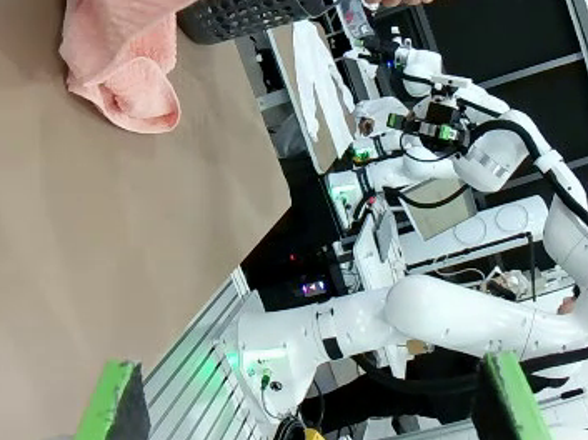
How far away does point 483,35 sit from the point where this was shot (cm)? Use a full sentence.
Seen from the camera, point 483,35 lies at a depth of 420.2 centimetres.
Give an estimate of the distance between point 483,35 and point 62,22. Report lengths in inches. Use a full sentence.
Measured point to point, point 483,35 and point 62,22 are 162.7 inches apart.
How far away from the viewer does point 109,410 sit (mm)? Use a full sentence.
The z-distance from the camera to point 109,410 is 123 millimetres.
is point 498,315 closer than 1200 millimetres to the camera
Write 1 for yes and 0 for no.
1
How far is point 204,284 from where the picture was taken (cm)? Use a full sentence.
Along the camera's viewing axis, point 204,284 is 75.8 centimetres out.
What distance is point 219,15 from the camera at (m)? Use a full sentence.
Point 219,15 sits 0.910 metres from the camera.
